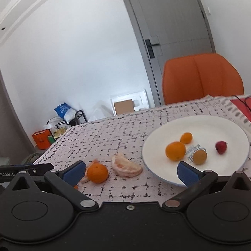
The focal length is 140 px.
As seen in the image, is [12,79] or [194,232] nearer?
[194,232]

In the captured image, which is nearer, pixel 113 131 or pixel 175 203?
pixel 175 203

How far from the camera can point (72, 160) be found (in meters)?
0.375

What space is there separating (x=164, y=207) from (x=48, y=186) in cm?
6.7

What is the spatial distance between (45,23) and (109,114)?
5.740 feet

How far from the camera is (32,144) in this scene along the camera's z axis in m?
2.436

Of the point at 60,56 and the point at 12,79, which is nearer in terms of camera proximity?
the point at 60,56

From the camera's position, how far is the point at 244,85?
2.915ft

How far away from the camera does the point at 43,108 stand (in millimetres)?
2162

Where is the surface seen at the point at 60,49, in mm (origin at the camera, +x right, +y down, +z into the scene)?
(-916, -1063, 1665)

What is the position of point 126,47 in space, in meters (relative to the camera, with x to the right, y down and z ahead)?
(0.006, -0.927, 1.530)

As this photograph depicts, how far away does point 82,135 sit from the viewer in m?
0.524

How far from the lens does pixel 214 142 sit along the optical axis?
255 millimetres

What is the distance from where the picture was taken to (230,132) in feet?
0.776

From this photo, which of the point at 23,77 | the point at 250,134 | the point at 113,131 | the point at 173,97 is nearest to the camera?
the point at 250,134

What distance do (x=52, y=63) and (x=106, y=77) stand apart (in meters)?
0.876

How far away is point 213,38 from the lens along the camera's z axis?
1.189 metres

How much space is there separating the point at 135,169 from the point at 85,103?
6.117 feet

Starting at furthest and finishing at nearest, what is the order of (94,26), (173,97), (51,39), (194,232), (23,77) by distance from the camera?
(23,77) → (51,39) → (94,26) → (173,97) → (194,232)

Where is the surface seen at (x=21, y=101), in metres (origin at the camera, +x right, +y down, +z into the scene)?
(-1.987, -0.452, 2.206)

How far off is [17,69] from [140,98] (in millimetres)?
2237

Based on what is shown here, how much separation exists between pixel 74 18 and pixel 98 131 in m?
1.820

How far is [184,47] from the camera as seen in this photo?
4.527 ft
